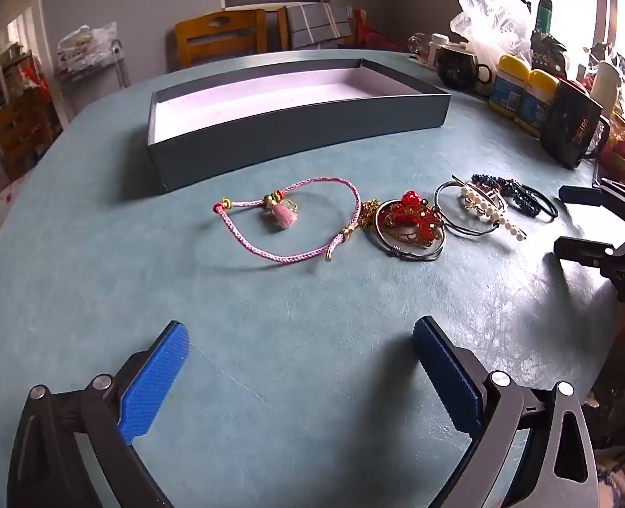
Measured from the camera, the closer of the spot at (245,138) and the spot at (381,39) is the spot at (245,138).
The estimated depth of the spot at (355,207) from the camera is 16.8 centimetres.
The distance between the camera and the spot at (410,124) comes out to 24.1 centimetres.
